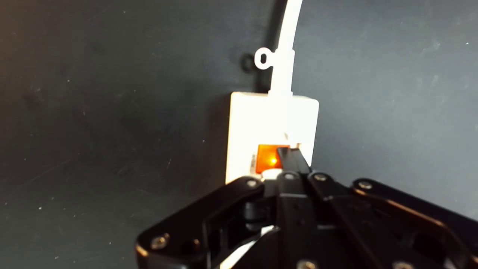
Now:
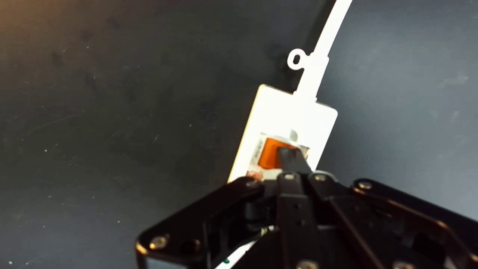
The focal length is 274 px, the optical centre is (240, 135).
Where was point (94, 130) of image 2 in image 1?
[96, 171]
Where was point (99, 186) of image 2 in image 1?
[114, 229]
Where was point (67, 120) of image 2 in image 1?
[60, 168]
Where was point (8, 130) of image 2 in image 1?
out of view
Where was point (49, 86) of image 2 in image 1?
[28, 135]
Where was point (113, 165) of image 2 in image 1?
[126, 202]
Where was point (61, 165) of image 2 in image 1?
[64, 219]
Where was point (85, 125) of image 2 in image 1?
[84, 168]
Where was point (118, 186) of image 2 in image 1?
[137, 224]
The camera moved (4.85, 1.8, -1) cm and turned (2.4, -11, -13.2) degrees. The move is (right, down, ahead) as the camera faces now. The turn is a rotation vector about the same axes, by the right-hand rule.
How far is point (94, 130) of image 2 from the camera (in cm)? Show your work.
Match in image 1: (96, 171)
Lens distortion: small
Without the rotation = (96, 171) rotated by (-2.4, 11, 13.2) degrees = (152, 154)
Disparity in x = 152 - 94 = 58 px
Pixels from centre = 152 - 240 = -88 px
Depth = (focal length * move right - pixels from centre * move ahead) / disparity = (274 * 4.85 - (-88) * (-1)) / 58 = (1328.9 - 88) / 58 = 1240.9 / 58 = 21.4 cm
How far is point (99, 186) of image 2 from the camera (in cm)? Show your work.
Match in image 1: (114, 229)
Lens distortion: small
Without the rotation = (114, 229) rotated by (-2.4, 11, 13.2) degrees = (154, 211)
Disparity in x = 154 - 99 = 55 px
Pixels from centre = 154 - 240 = -86 px
Depth = (focal length * move right - pixels from centre * move ahead) / disparity = (274 * 4.85 - (-86) * (-1)) / 55 = (1328.9 - 86) / 55 = 1242.9 / 55 = 22.6 cm
